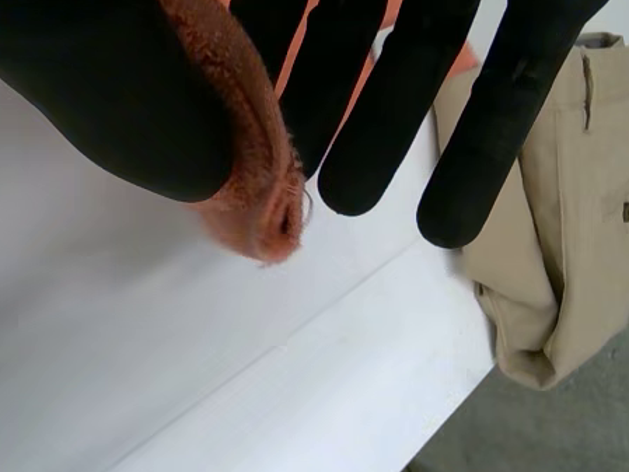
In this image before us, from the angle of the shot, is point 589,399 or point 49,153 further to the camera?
point 589,399

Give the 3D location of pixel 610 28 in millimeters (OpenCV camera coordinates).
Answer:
(298, -209, 568)

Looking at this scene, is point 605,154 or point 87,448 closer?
point 87,448

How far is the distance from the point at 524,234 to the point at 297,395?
0.591ft

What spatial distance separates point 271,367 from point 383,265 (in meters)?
0.098

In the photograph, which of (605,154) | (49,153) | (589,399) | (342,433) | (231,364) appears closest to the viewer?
(49,153)

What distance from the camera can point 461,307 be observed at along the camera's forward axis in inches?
15.41

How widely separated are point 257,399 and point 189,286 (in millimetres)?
71

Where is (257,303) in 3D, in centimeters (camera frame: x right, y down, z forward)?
(-2.9, 3.4, 27.7)

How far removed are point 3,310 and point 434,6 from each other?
180mm

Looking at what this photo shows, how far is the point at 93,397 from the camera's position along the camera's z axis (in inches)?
8.77

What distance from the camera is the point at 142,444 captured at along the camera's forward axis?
9.39 inches

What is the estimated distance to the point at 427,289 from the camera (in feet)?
1.204

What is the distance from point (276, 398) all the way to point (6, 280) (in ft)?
0.479

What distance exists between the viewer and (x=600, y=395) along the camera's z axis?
0.911 meters

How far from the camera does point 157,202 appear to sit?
23.9 centimetres

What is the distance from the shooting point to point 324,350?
0.308 m

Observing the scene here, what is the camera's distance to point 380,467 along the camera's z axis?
346 millimetres

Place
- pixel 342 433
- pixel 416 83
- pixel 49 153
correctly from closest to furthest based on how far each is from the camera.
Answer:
pixel 416 83 < pixel 49 153 < pixel 342 433

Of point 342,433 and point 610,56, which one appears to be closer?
point 342,433

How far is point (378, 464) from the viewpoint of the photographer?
34.5 centimetres

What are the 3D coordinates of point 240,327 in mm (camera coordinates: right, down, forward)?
(-37, 45, 270)

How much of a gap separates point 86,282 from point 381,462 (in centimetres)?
22.1
